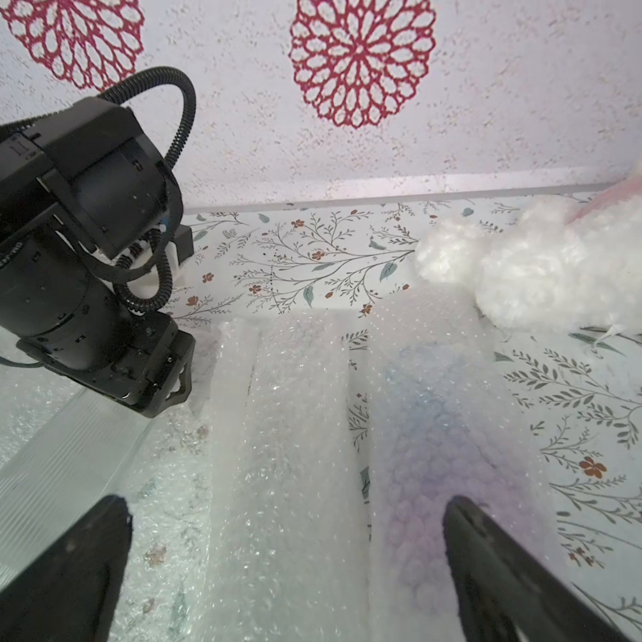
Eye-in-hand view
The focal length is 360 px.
### How far must the end effector move forward until its tips are level with the bubble wrap at <452, 444>?
(A) 5 centimeters (B) 8 centimeters (C) 14 centimeters (D) 24 centimeters
(B) 8 centimeters

### The bubble wrap at <452, 444> on the left side of the tool?
(A) No (B) Yes
(A) No

